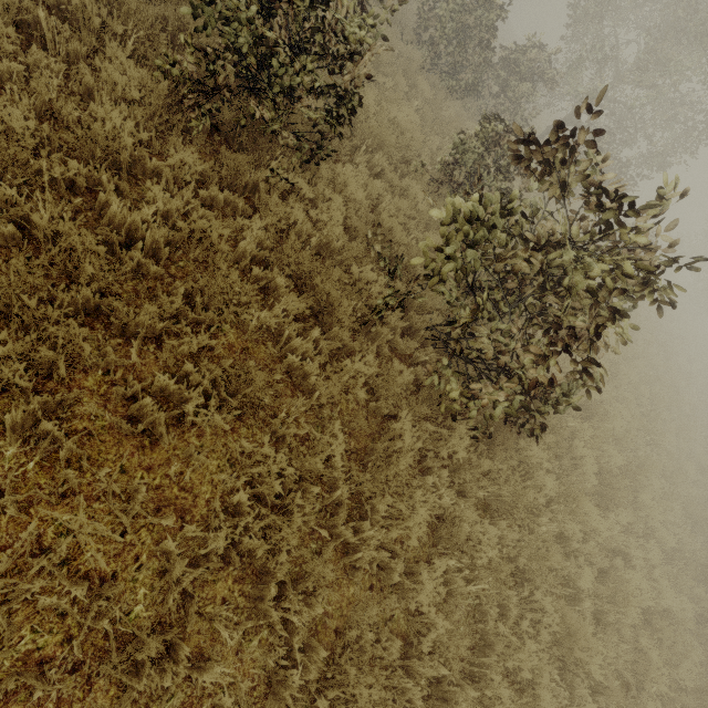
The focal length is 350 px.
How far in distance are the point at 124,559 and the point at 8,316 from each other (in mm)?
2047

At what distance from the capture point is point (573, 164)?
3.55 m

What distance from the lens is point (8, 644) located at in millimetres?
2113

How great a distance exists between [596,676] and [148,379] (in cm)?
636

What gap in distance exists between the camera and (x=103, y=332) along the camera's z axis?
112 inches

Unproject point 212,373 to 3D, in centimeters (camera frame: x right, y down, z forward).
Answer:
(-133, 18, 333)

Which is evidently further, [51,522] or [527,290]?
[527,290]

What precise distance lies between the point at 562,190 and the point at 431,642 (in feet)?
15.1

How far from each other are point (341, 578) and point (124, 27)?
6.47m

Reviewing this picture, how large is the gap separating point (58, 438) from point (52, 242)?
5.77 ft

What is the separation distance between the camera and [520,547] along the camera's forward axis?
4996 millimetres

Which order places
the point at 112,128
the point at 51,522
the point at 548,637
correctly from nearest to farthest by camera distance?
the point at 51,522 → the point at 112,128 → the point at 548,637

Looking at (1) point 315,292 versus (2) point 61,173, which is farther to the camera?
(1) point 315,292

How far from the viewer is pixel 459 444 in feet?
15.0

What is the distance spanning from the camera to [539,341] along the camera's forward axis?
4.42 m

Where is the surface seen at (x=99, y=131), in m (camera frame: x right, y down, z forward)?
(-2.44, -2.13, 3.38)

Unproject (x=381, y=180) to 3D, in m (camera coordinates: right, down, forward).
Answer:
(0.54, -3.43, 7.01)

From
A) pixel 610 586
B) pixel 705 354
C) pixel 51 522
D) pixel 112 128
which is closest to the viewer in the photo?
pixel 51 522

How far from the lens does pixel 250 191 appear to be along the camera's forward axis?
4.81m

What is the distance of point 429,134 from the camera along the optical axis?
30.7ft

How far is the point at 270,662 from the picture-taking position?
2.72m

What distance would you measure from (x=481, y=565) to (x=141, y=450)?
13.2ft

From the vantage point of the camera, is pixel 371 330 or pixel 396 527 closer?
pixel 396 527
